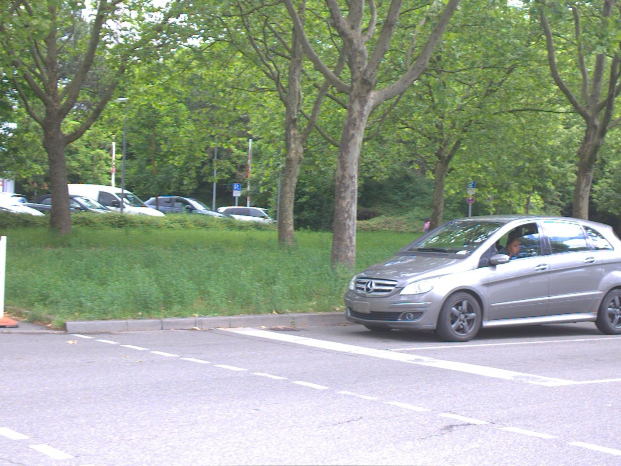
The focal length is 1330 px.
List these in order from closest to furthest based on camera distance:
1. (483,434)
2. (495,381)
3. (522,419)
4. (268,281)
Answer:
(483,434) → (522,419) → (495,381) → (268,281)

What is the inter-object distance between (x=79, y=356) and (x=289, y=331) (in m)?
4.26

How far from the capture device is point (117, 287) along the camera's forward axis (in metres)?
19.4

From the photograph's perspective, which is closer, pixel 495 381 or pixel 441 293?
pixel 495 381

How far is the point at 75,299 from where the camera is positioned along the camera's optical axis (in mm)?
17370

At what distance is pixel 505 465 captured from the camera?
27.3 feet

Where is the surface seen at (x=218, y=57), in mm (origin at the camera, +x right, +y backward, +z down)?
(-2972, -43039, -5651)

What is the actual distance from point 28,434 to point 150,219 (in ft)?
120

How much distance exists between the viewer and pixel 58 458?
8068 mm

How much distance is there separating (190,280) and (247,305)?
0.86 m

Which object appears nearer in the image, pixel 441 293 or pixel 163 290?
pixel 441 293

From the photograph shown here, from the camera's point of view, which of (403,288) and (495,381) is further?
(403,288)

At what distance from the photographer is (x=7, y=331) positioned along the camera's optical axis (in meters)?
16.0

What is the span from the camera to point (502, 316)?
1670cm

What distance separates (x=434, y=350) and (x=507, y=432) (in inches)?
224

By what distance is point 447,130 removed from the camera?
48.7 m

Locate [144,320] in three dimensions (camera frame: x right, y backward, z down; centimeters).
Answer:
(-208, -1672, 110)

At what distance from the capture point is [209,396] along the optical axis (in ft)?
36.4

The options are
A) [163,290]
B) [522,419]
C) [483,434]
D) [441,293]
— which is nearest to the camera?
[483,434]

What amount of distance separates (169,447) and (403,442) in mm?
1669

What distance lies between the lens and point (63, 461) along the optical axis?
8.03 m

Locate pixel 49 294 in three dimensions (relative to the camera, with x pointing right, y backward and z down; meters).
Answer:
(-3.48, -17.69, 0.82)

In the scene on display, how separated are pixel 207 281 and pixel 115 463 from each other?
11.3 metres
